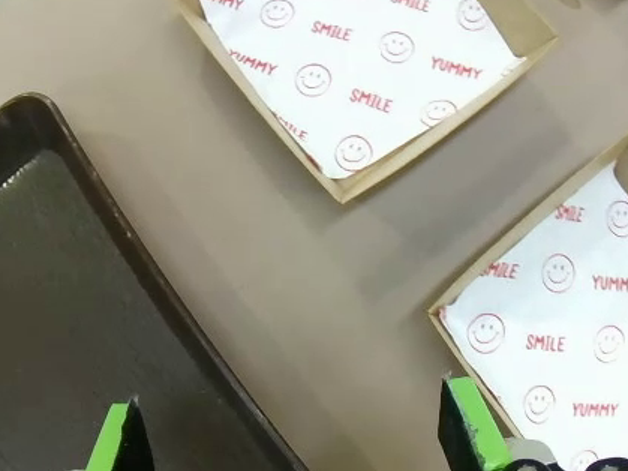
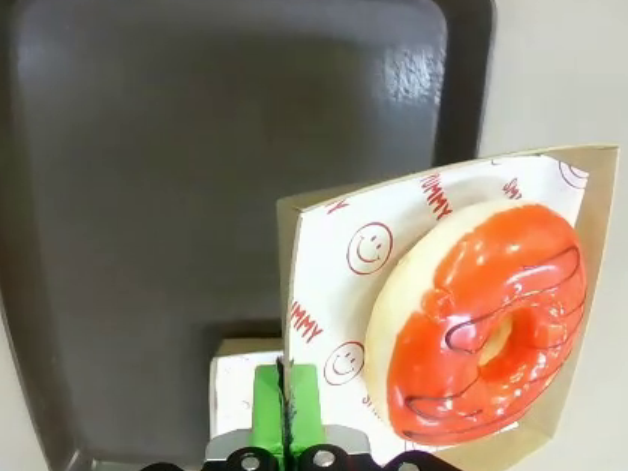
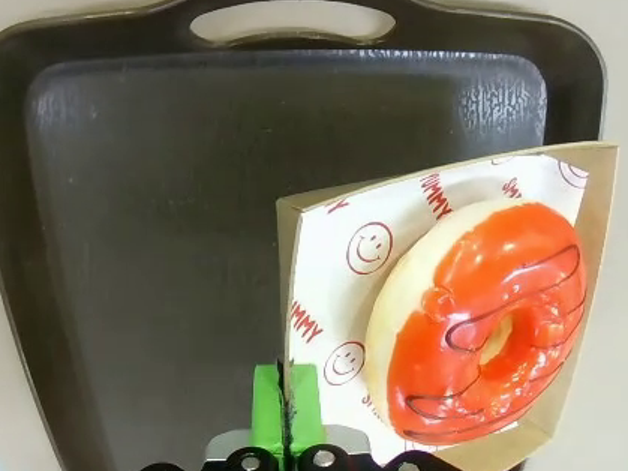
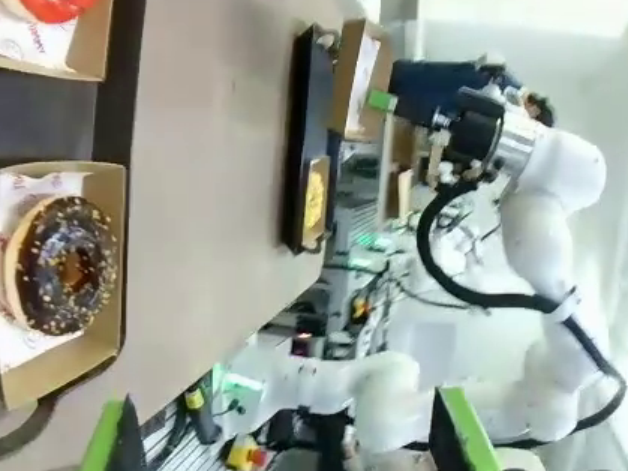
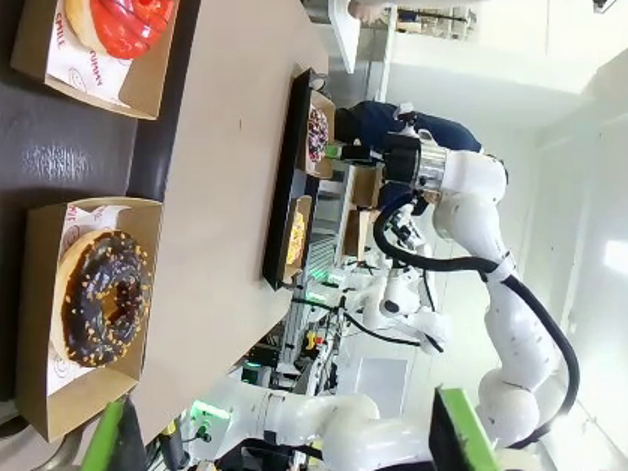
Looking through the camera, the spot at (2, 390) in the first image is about 248 millimetres away.
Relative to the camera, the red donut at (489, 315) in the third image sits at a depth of 151 millimetres.
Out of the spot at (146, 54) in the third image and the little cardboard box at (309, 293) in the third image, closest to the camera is the little cardboard box at (309, 293) in the third image.
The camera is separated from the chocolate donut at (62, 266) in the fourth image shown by 321 millimetres.
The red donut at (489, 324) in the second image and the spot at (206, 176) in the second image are 202 millimetres apart.
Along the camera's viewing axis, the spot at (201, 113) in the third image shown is 233 millimetres out.
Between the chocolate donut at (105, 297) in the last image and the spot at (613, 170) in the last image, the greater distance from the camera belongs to the spot at (613, 170) in the last image.
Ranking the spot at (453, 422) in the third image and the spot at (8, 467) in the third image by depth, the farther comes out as the spot at (8, 467) in the third image.
